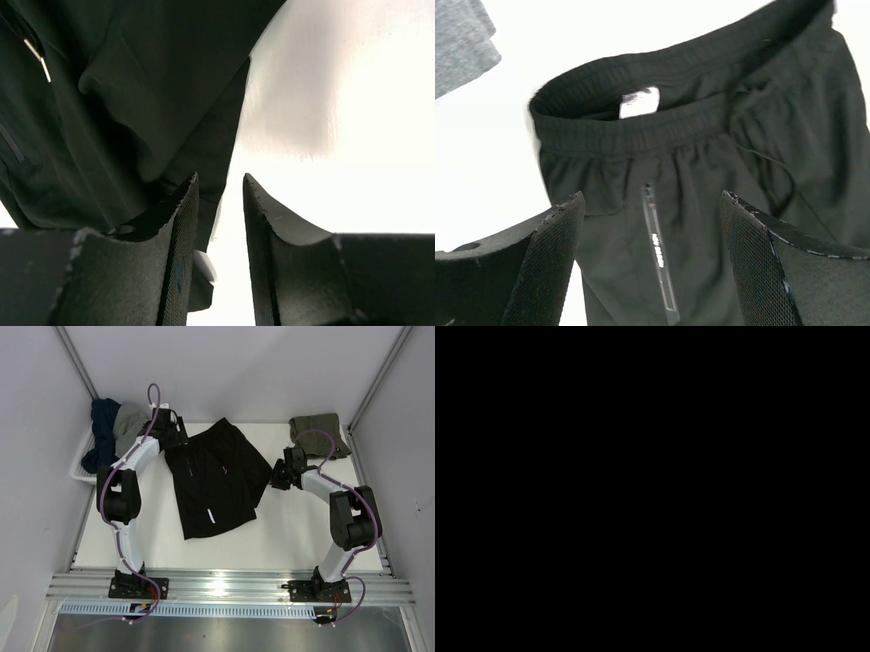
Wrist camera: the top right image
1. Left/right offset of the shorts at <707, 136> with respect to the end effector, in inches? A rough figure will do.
right by 2
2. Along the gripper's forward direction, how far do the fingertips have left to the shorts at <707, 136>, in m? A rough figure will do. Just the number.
0.11
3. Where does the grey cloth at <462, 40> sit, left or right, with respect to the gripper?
left
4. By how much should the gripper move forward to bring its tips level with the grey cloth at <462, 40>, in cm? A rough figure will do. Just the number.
6
